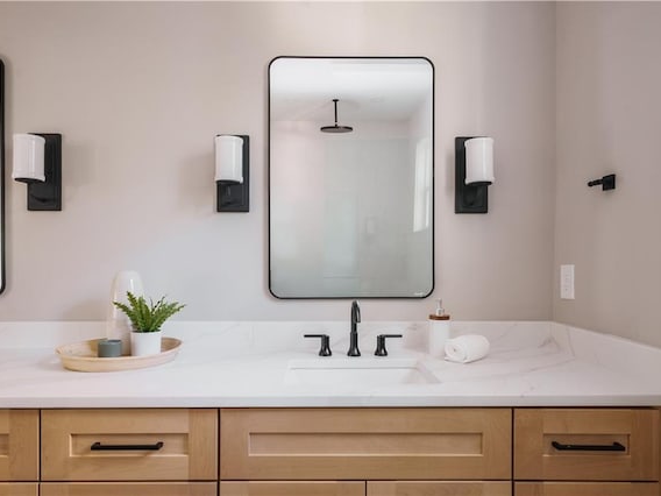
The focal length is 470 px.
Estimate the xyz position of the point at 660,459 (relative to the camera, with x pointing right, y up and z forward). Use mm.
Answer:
(850, -544, 1200)

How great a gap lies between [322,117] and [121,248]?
0.94m

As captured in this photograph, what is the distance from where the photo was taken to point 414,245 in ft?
6.05

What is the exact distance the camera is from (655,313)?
129 cm

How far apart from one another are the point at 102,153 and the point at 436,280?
1.41m

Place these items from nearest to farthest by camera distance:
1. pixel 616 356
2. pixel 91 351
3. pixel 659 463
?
pixel 659 463
pixel 616 356
pixel 91 351

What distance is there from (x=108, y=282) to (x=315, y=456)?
43.9 inches

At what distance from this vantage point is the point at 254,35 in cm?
185

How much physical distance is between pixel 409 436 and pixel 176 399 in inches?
24.0

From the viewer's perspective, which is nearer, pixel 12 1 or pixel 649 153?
pixel 649 153

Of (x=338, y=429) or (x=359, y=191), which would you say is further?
(x=359, y=191)

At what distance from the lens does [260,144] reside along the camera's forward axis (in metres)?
1.85

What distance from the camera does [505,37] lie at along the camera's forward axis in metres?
1.86

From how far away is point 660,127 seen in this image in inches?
50.2

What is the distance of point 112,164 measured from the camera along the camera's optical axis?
183cm

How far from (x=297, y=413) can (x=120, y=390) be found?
48 centimetres

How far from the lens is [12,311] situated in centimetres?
182

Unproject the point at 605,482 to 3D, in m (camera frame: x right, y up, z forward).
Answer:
(0.72, -0.61, 1.21)

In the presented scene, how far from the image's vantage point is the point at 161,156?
1839 mm

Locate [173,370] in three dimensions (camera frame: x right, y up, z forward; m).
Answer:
(-0.49, -0.39, 1.47)

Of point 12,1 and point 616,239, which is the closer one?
point 616,239

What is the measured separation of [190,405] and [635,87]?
1549 millimetres

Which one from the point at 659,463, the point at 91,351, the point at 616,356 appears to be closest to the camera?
the point at 659,463
